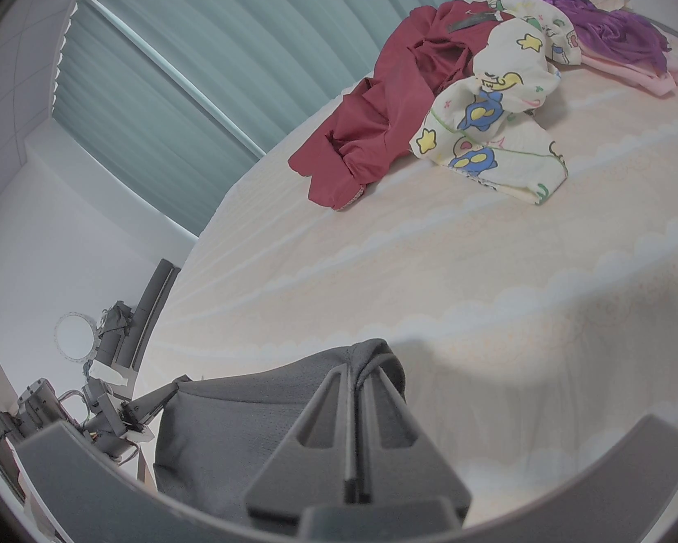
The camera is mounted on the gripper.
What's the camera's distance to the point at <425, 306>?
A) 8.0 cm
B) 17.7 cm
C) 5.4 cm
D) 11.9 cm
D) 11.9 cm
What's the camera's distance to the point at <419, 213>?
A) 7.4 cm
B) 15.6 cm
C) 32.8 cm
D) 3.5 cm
B) 15.6 cm
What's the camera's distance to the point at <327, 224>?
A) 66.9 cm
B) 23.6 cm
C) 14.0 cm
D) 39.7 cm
B) 23.6 cm
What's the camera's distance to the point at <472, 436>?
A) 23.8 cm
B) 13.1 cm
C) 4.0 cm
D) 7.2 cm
D) 7.2 cm
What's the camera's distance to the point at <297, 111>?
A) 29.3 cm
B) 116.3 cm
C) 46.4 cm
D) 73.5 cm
B) 116.3 cm
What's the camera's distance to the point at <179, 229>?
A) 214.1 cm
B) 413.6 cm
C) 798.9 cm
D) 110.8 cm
A) 214.1 cm
